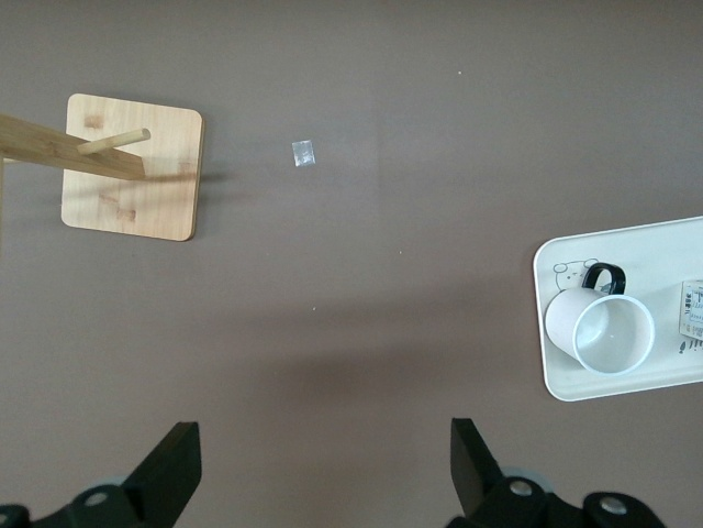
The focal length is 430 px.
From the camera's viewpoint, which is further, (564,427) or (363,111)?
(564,427)

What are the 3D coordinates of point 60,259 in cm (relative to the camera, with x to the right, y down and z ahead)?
(-37.3, -1.2, 53.5)

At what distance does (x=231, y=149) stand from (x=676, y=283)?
23.61 inches

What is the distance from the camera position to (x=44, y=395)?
1.814 ft

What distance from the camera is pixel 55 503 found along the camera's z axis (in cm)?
56.8

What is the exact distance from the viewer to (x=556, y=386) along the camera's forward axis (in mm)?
563

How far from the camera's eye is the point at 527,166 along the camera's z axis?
0.534 m

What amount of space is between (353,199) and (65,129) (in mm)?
363

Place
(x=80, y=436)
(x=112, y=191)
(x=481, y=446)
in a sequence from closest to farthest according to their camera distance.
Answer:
(x=481, y=446) < (x=112, y=191) < (x=80, y=436)

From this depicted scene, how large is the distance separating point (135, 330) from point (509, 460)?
1.725 feet

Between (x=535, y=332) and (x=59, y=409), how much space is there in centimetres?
63.4

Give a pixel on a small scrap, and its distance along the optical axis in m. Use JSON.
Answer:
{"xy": [302, 154], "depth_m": 0.527}

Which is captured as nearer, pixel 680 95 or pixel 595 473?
pixel 680 95

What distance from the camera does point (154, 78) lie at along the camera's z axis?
51.4cm

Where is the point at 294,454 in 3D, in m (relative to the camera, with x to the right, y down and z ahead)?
(-0.081, 0.249, 0.569)

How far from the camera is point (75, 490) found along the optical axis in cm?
56.7

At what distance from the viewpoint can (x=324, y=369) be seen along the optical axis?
557 mm

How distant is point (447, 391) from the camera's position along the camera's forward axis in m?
0.564
